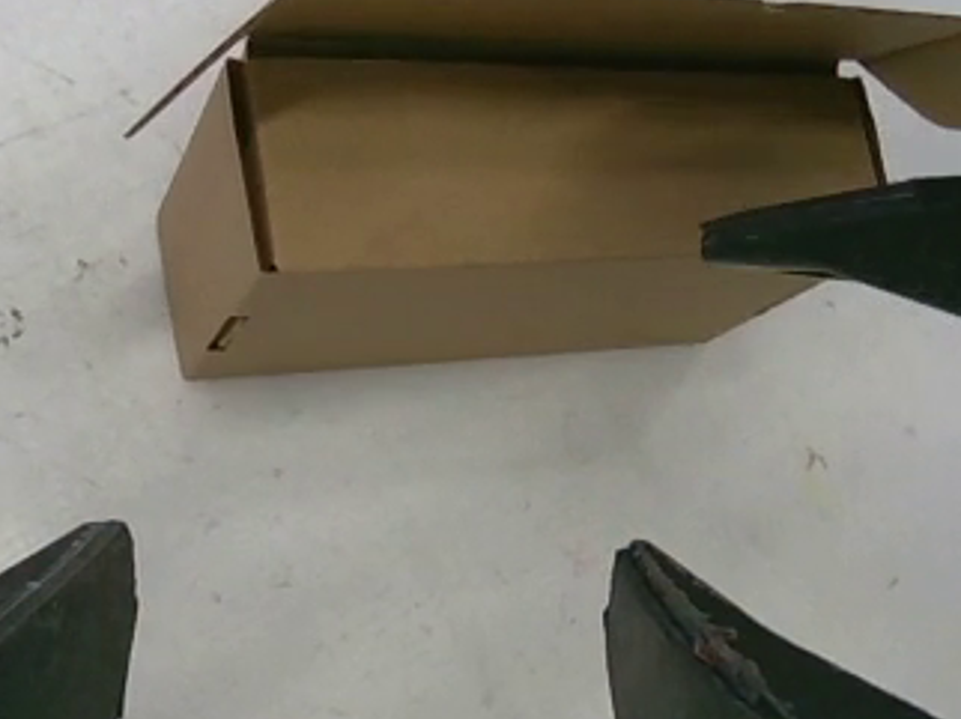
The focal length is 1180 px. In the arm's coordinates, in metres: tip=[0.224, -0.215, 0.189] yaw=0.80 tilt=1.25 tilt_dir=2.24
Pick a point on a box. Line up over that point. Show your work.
Box: pixel (443, 171)
Going straight down, the gripper lands at: (150, 700)
Error right in the image ≈ 0.044 m
Error up in the image ≈ 0.113 m
Image right, in the arm's axes = (cos(yaw), sin(yaw)) = (cos(0.80), sin(0.80)) = (0.697, 0.717)
Image up, in the arm's axes = (-sin(yaw), cos(yaw)) = (-0.717, 0.697)
Move = error right · image right + error up · image up = 0.044 · (0.697, 0.717) + 0.113 · (-0.717, 0.697) = (-0.050, 0.110) m
Goal = tip + move = (0.224, -0.215) + (-0.050, 0.110) = (0.174, -0.105) m
Length of the move = √((-0.050)² + 0.110²) = 0.121 m
Lined up before moving (within 0.02 m)? 0.121 ≥ 0.02, so no
